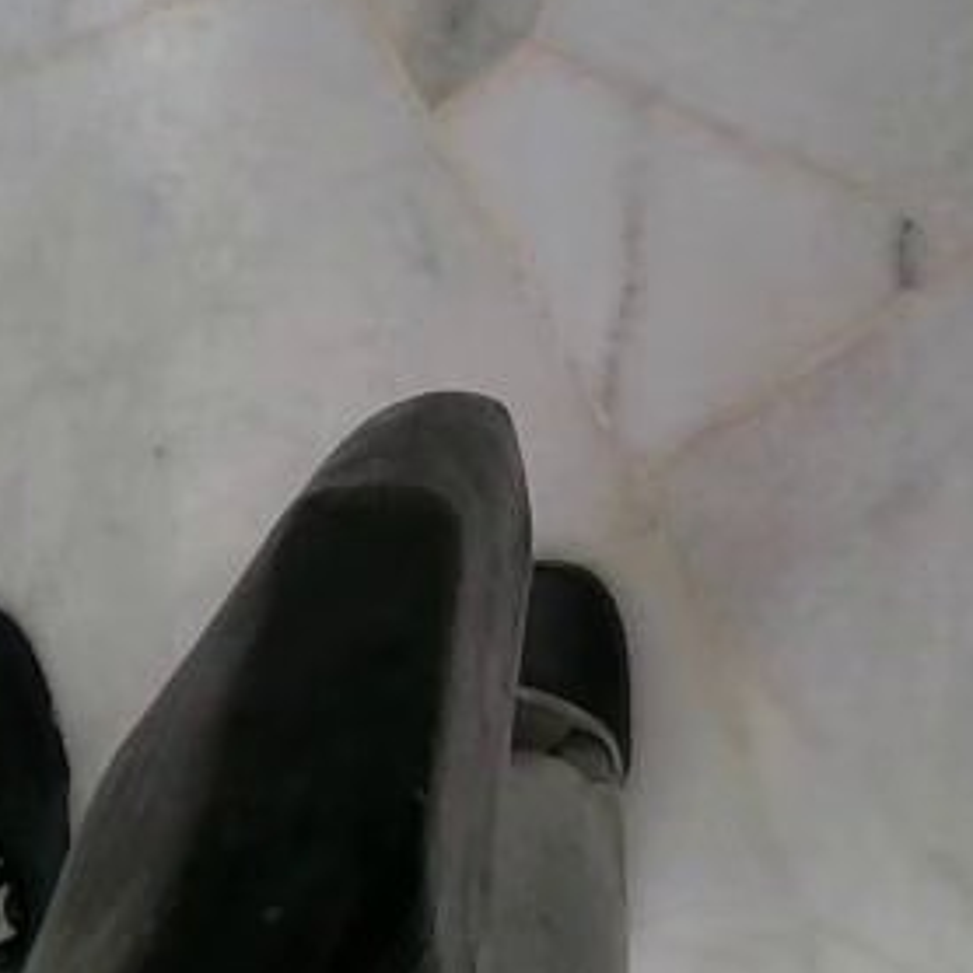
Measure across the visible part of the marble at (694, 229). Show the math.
Physical size ~ 16.7 cm
Edges: (584, 71), (791, 367)
Size in the image = sqrt((791 - 584)**2 + (367 - 71)**2) = 361 px
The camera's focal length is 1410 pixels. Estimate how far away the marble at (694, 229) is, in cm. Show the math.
Depth = focal length * physical size / size in the image = 1410 * 16.7 / 361 = 65.2 cm
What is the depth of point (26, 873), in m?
0.63
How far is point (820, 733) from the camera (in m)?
0.64
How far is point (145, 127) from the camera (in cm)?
67.4
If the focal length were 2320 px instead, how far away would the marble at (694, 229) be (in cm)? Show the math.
Depth = focal length * physical size / size in the image = 2320 * 16.7 / 361 = 107.3 cm
